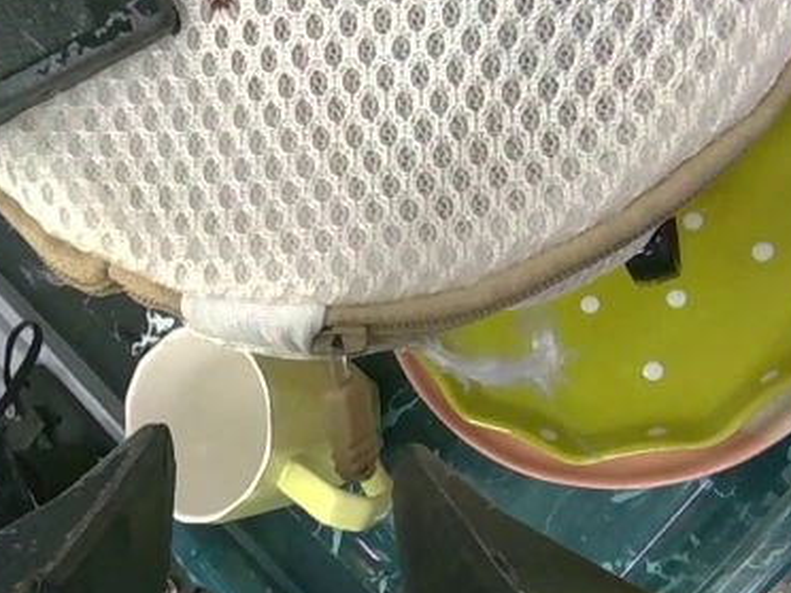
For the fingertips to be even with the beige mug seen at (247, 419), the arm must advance 4.7 inches.
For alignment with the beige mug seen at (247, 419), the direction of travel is left.
